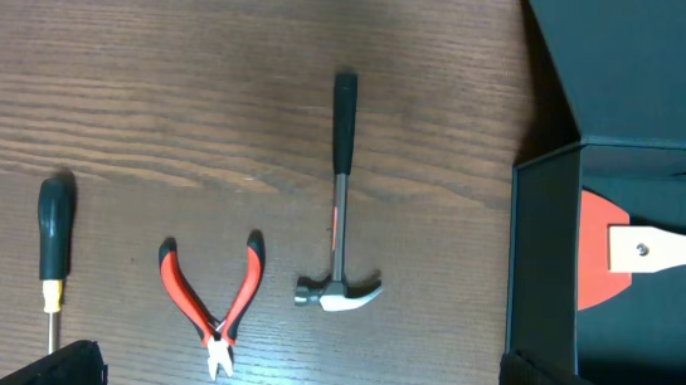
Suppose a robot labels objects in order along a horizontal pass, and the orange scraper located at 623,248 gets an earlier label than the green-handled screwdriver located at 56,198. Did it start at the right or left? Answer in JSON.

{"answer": "right"}

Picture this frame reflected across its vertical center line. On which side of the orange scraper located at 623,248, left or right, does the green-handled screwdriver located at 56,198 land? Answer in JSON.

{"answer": "right"}

